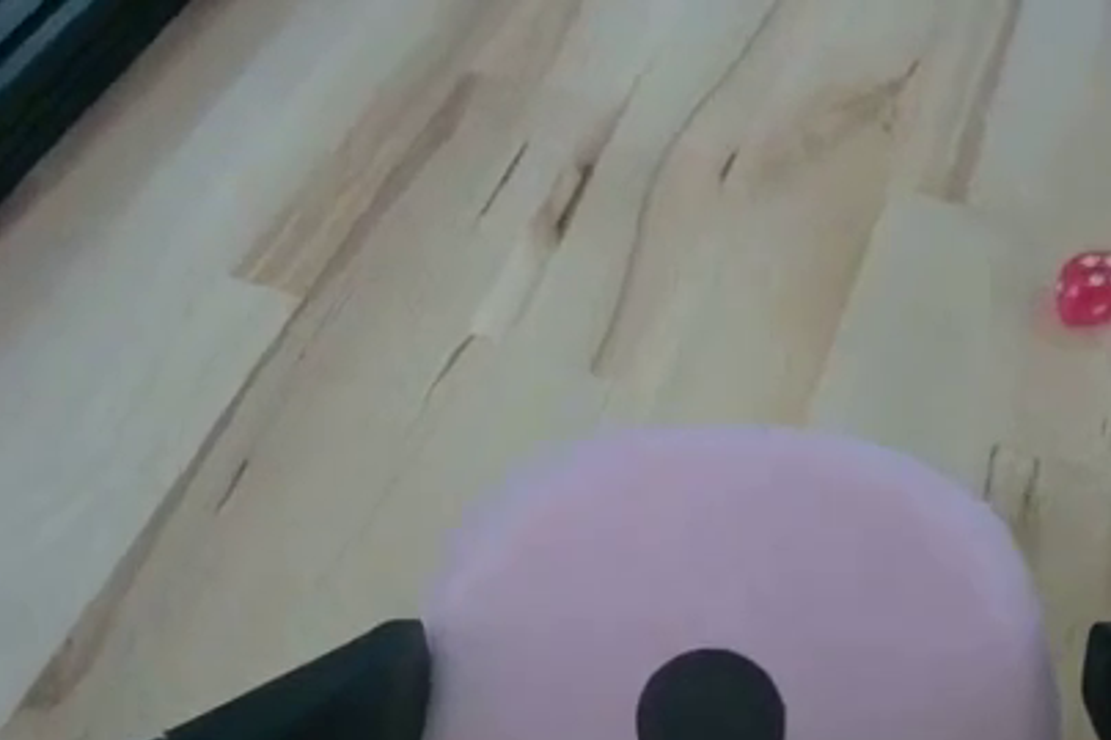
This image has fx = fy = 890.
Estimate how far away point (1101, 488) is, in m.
0.193
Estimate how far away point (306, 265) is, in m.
0.208
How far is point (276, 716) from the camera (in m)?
0.079
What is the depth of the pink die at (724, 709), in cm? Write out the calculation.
True size ≈ 6.7 cm
Edges: (433, 709), (1054, 709)
Size in pixels = 1054 − 433 = 621 px
Distance = focal length × true size ÷ size in pixels = 890 × 6.7 ÷ 621 = 9.6 cm
